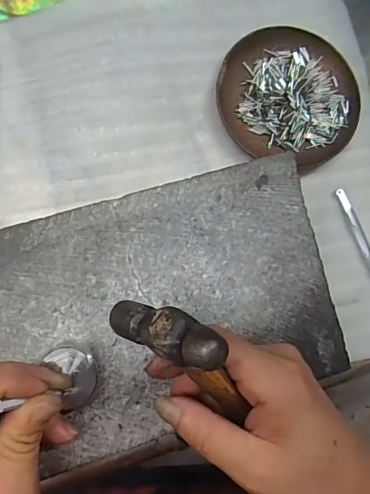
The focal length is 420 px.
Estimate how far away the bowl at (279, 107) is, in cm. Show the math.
Endpoints: (216, 98), (360, 98)
Physical span ≈ 11.9 cm
Span in the image = 360 - 216 = 144 px
Distance = focal length · physical span / span in the image = 420 · 11.9 / 144 = 34.7 cm
